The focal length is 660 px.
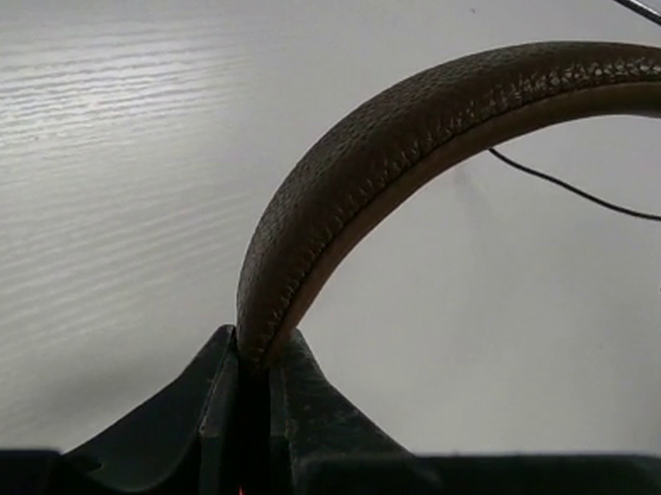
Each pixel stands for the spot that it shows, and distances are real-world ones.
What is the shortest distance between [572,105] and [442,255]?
0.856 ft

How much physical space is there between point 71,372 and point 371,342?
0.150 metres

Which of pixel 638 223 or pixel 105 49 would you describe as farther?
pixel 638 223

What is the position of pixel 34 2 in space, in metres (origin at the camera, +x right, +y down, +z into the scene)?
(-0.116, -0.096, 0.253)

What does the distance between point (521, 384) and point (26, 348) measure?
28.5cm

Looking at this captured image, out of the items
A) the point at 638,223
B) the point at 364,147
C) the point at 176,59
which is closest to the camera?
the point at 364,147

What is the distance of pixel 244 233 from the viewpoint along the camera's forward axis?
300 mm

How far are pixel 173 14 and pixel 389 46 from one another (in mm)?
126

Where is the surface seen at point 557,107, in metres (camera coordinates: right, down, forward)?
(0.038, -0.023, 0.114)

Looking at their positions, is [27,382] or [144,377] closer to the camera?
[27,382]

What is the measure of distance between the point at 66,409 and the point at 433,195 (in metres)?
0.223

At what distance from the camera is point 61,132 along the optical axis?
254 mm

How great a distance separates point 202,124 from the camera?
0.291m

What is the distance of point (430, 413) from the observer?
1.169 feet

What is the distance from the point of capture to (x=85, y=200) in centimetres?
25.7

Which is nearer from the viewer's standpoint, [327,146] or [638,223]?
[327,146]

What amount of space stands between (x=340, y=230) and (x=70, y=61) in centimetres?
19.4

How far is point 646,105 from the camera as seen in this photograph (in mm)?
118

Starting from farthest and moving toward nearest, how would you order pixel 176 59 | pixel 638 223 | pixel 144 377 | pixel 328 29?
pixel 638 223, pixel 328 29, pixel 176 59, pixel 144 377

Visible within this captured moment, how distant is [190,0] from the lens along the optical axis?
0.965 feet

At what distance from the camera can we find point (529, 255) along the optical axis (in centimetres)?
41.9

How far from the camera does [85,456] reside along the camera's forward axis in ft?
0.240

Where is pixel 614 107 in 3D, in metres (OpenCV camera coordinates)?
(0.048, -0.024, 0.117)
